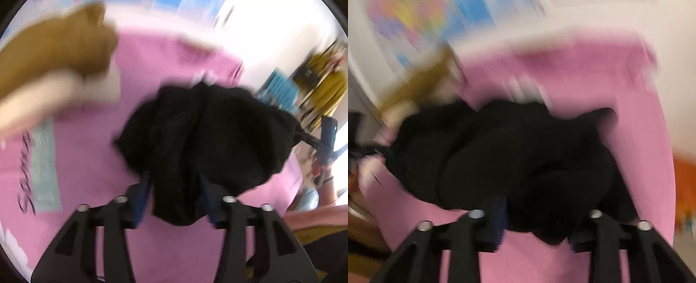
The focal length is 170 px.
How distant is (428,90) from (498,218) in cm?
49.4

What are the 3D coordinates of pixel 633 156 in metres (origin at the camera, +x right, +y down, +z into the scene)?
(0.149, 0.021, 0.197)

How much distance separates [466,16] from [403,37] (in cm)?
38.5

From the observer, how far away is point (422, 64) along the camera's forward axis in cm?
48.3

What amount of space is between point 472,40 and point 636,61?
1.554 ft

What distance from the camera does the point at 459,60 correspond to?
0.540m

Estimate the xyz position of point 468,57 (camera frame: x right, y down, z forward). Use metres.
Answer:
(-0.185, -0.283, 0.524)

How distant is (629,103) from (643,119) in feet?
0.137

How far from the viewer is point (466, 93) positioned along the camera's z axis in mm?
538

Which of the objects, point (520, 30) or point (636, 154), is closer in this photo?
point (636, 154)

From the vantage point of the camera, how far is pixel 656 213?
0.144 metres

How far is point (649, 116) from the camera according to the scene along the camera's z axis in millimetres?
215

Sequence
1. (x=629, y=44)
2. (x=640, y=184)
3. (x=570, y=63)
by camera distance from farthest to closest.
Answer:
(x=570, y=63), (x=629, y=44), (x=640, y=184)

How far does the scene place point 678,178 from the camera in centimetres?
40.9

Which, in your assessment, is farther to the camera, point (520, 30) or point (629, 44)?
point (520, 30)

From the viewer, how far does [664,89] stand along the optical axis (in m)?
0.339

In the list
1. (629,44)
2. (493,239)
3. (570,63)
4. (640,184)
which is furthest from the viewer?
(570,63)

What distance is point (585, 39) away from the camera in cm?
33.7

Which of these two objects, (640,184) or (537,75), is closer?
(640,184)

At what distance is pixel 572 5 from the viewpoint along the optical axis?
31.6 centimetres

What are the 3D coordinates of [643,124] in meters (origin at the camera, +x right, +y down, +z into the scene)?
(0.182, -0.025, 0.214)

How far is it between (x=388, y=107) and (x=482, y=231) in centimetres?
62.9

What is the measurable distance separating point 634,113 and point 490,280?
0.325 m
